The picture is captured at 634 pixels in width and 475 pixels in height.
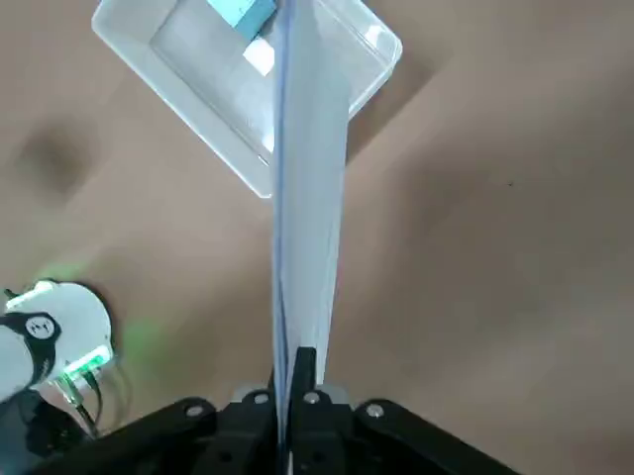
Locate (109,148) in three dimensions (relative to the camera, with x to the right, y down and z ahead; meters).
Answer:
(-0.342, -0.154, 0.623)

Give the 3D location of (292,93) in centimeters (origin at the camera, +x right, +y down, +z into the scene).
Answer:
(-0.9, -5.2, 13.2)

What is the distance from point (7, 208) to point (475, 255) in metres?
0.801

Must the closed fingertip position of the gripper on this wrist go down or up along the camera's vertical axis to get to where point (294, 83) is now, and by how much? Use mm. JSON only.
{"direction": "up", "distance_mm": 106}

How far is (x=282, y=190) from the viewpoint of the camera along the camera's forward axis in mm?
128

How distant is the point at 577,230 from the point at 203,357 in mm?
611

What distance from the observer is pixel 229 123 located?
1.874 feet

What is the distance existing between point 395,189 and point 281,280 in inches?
17.42

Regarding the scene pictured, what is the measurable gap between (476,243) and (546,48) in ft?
0.851

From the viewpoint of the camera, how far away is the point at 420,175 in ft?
1.760

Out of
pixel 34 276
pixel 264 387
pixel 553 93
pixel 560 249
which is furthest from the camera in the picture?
pixel 34 276

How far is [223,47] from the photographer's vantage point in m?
0.551

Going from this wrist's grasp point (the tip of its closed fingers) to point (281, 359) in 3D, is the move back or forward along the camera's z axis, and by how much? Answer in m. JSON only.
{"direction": "back", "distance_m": 0.028}

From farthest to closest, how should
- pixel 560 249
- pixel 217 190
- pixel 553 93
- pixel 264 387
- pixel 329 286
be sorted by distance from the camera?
pixel 217 190 > pixel 560 249 > pixel 553 93 > pixel 329 286 > pixel 264 387

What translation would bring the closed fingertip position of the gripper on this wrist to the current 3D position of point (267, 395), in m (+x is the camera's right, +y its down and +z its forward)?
(-0.007, -0.006, -0.044)

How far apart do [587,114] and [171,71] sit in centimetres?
57.0

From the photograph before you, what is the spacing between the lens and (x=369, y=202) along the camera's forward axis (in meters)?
0.558

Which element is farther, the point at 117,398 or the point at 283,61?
the point at 117,398

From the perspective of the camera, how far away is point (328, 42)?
0.521m

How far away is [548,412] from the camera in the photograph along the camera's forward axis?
0.571 metres

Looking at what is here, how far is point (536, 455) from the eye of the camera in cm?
58.9

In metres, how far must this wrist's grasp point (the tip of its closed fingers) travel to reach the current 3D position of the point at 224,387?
0.580

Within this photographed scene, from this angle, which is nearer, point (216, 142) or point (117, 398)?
point (216, 142)

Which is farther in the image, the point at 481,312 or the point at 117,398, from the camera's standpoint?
the point at 117,398

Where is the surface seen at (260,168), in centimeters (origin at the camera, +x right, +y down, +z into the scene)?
(-8.3, -10.5, 54.4)

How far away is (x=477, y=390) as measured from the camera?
585mm

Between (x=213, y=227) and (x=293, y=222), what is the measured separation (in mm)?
498
